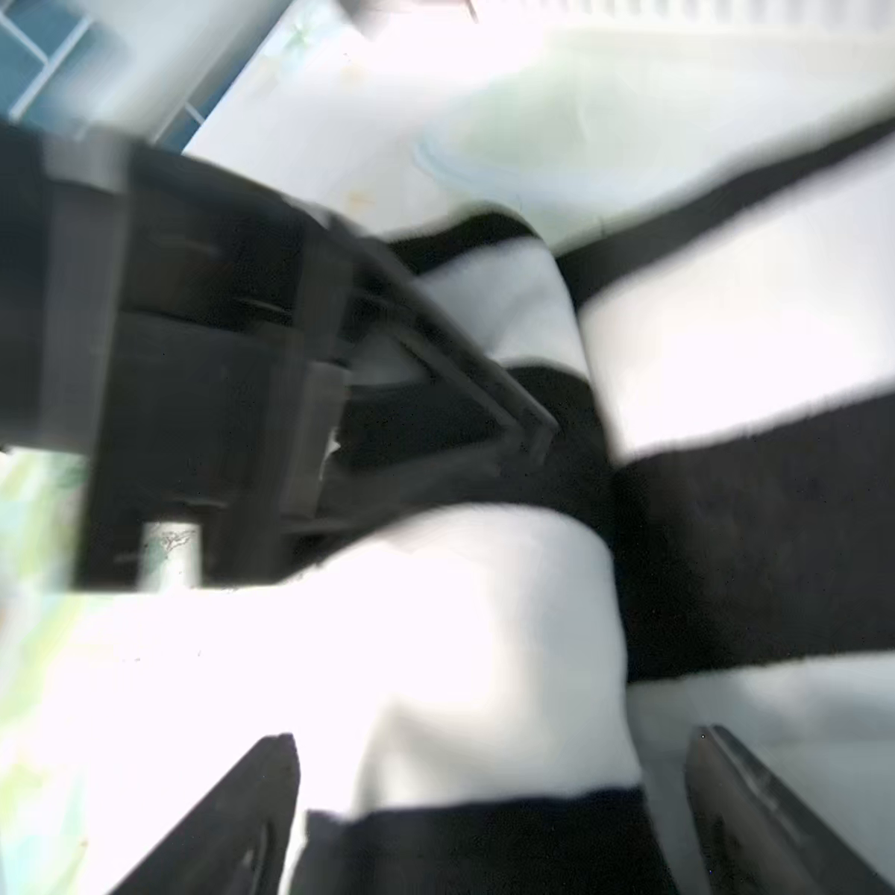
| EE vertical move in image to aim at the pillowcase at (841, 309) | Up |
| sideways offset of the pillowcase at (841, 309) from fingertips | Right: 104 mm |
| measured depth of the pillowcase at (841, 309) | 144 mm |
